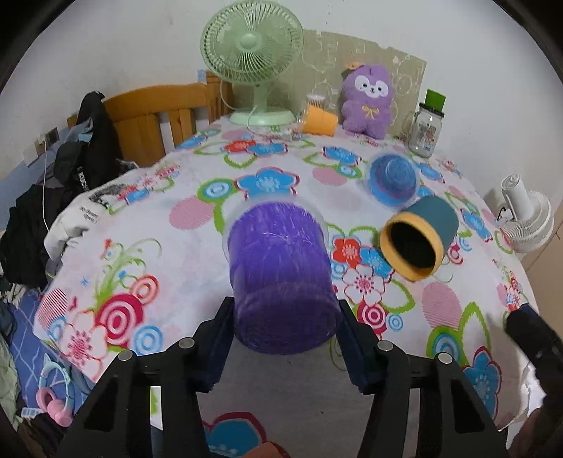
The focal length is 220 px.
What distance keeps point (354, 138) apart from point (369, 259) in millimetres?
369

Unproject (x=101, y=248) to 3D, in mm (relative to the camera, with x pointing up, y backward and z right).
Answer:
(-4, -185, -209)

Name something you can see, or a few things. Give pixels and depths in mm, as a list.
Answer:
- blue cup [392, 180]: 275 mm
- purple cup [282, 278]: 86 mm
- orange cup [318, 122]: 401 mm
- flowered tablecloth [148, 247]: 193 mm
- green fan [253, 60]: 316 mm
- purple plush [368, 99]: 416 mm

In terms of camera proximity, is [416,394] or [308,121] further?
[308,121]

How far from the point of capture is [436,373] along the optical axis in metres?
0.051

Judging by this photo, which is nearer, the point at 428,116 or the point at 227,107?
the point at 428,116

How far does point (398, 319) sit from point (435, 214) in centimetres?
10.6

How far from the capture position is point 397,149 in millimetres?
442

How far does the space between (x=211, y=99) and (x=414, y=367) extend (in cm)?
71.9

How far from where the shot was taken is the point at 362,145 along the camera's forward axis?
1.384 feet

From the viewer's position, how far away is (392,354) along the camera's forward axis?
0.213 feet

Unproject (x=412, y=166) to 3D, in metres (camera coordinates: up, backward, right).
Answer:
(0.096, -0.217, 0.156)

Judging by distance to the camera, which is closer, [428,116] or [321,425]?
[321,425]

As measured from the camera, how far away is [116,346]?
0.121m

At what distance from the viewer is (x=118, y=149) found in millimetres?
657

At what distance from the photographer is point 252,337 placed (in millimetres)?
92

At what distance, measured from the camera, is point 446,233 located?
0.164 m

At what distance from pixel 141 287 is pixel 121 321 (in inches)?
1.48
